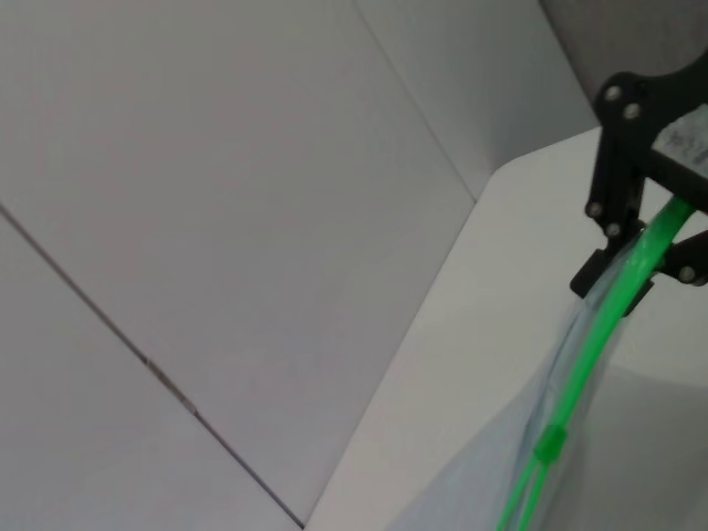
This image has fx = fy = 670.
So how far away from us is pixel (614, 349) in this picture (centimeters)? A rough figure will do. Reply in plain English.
The z-distance from the camera to pixel (614, 349) is 39 centimeters.

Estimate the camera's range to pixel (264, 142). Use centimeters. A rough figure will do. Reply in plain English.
In this image, the depth of pixel (264, 142) is roughly 51 centimeters.

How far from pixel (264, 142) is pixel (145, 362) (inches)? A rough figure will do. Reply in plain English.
Going straight from pixel (145, 362) to pixel (264, 142) covers 8 inches.

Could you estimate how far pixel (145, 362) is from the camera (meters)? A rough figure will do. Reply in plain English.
Relative to the camera, pixel (145, 362) sits at a depth of 0.40 meters.

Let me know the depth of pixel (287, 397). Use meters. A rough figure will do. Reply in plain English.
The distance between the lens and pixel (287, 397) is 0.48 meters.

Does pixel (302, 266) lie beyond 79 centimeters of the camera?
No.

